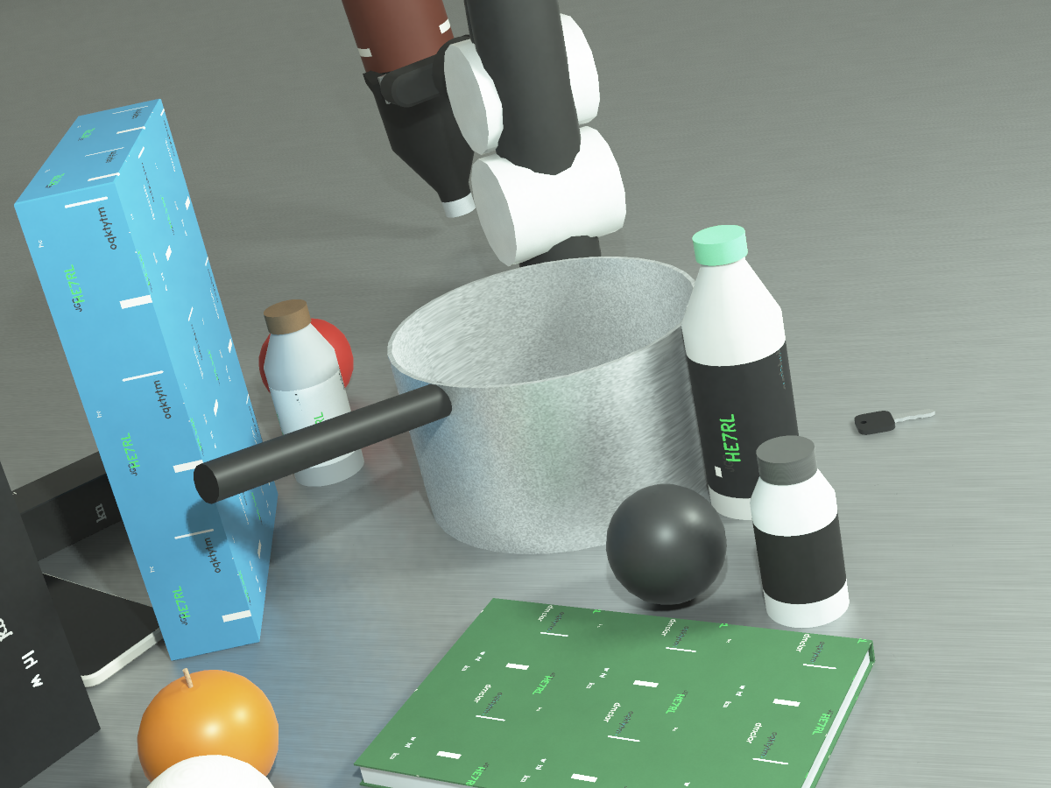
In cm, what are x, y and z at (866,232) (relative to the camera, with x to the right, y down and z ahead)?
(29.0, -13.7, 133.6)

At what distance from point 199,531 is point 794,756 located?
0.365m

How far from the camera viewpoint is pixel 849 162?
1.514m

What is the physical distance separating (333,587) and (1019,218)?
67.4cm

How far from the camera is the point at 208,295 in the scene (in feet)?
3.275

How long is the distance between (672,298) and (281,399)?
275 millimetres

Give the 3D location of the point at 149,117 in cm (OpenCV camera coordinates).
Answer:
(-22.4, -16.5, 93.7)

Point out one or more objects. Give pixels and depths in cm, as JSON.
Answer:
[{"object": "bottle", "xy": [306, 384], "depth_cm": 106.7}, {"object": "ball", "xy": [666, 544], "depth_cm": 83.8}]

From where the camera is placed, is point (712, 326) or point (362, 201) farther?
point (362, 201)

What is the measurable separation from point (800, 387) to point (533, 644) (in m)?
0.341

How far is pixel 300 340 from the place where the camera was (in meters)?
1.065

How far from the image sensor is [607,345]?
3.596ft

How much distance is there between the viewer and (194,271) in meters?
0.972

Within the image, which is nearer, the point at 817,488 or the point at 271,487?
the point at 817,488

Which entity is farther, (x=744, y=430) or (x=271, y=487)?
(x=271, y=487)

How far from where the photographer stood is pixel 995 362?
106.9 centimetres

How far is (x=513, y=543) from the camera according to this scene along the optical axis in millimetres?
958

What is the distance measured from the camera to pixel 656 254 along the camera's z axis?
1.388m
